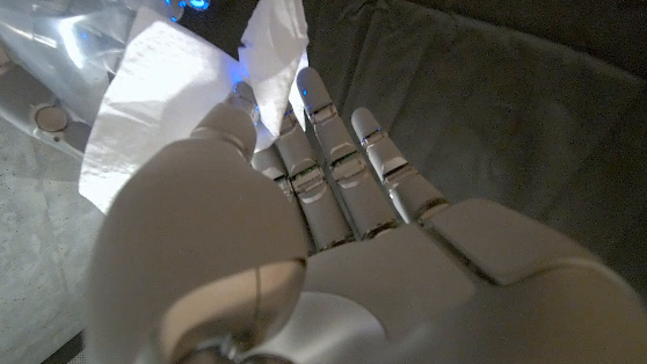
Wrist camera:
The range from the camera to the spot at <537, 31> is 15.7 in.
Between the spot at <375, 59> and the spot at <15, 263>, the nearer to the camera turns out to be the spot at <375, 59>.
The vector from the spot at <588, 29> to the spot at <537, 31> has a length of 2.2 in.
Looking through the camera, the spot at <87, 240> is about 39.2 in away.
